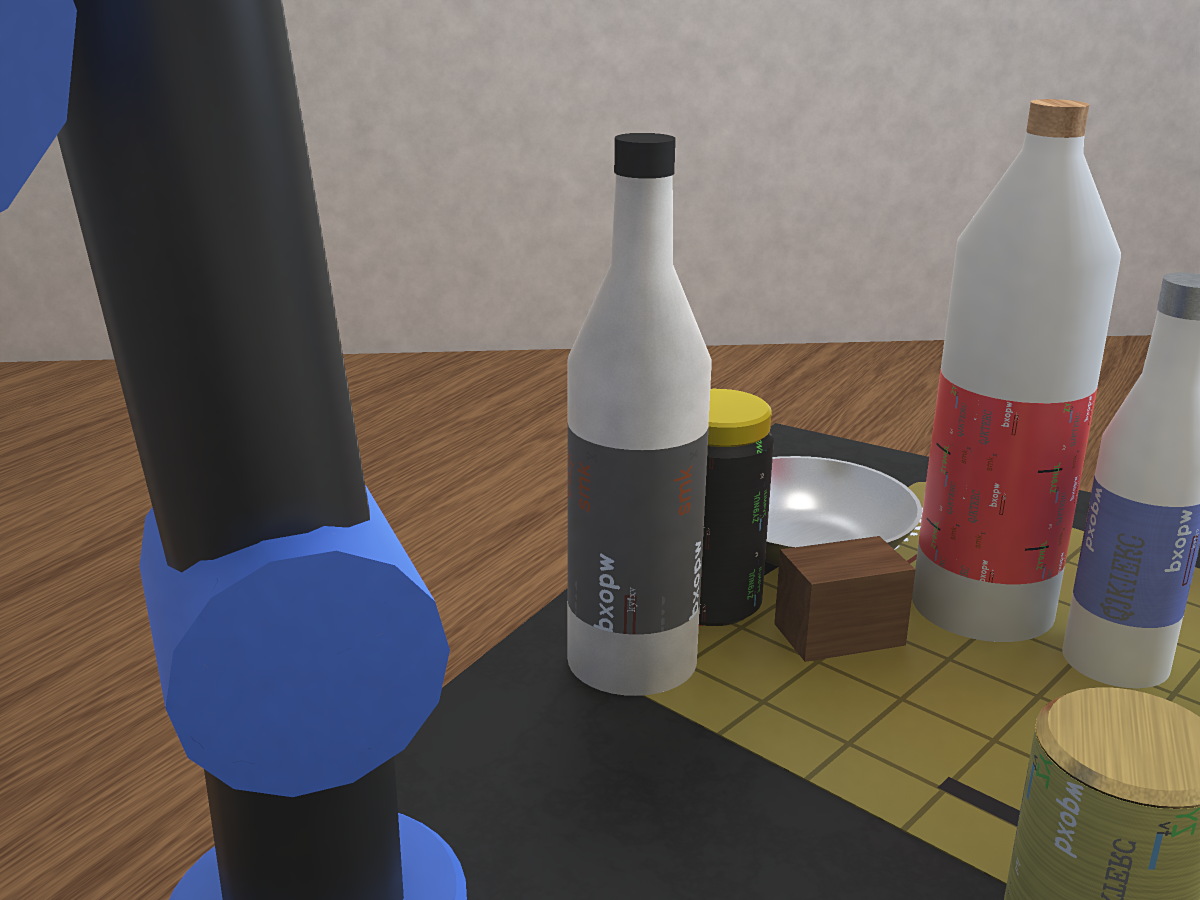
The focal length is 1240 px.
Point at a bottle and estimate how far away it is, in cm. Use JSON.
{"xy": [1017, 389], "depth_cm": 68.9}
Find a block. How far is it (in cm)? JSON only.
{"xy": [843, 598], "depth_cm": 71.9}
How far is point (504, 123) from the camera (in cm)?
334.0
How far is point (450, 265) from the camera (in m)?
3.479
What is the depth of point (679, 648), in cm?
69.4
